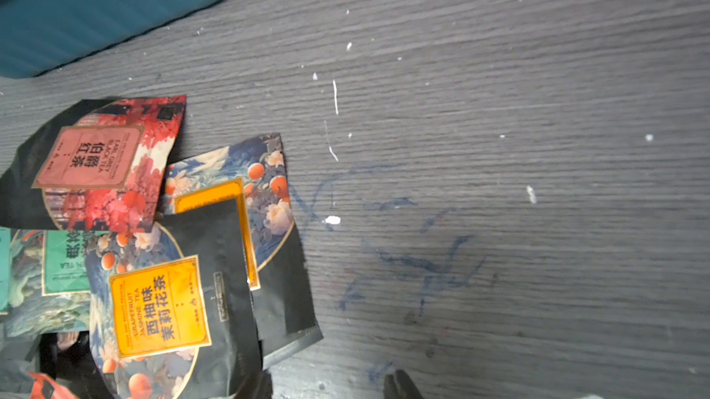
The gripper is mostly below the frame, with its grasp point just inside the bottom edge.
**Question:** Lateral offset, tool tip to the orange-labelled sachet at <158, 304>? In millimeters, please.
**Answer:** It's 79 millimeters left.

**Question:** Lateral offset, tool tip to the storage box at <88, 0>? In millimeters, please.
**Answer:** It's 124 millimeters left.

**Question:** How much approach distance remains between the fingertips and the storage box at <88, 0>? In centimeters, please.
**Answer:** 12.0 centimeters or so.

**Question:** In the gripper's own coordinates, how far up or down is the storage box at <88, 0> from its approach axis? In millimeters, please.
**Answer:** Move 99 millimeters up.

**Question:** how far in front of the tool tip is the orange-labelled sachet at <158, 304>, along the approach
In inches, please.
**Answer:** 1.8 inches forward.

